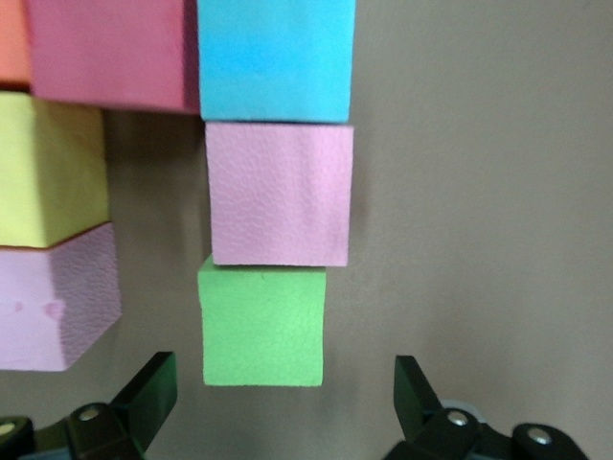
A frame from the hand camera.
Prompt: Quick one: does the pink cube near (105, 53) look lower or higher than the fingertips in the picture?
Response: Higher

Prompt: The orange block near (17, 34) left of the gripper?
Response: Yes

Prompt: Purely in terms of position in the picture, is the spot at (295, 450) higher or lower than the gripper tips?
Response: Lower

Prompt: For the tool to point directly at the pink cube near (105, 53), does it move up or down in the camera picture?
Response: Up

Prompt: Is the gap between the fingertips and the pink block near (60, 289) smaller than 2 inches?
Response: No

